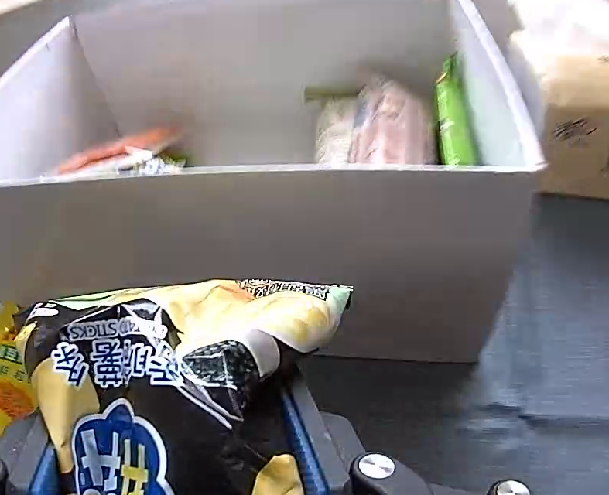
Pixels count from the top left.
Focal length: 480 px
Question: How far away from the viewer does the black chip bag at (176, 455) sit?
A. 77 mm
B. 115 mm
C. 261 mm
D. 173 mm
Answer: A.

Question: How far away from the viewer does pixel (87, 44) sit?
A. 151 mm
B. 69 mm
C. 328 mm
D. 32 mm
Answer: C.

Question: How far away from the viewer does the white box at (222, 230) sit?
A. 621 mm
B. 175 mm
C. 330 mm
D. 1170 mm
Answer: B.

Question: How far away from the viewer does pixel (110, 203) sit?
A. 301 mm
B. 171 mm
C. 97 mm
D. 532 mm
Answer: B.

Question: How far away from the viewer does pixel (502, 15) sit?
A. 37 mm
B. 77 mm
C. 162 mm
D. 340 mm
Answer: D.

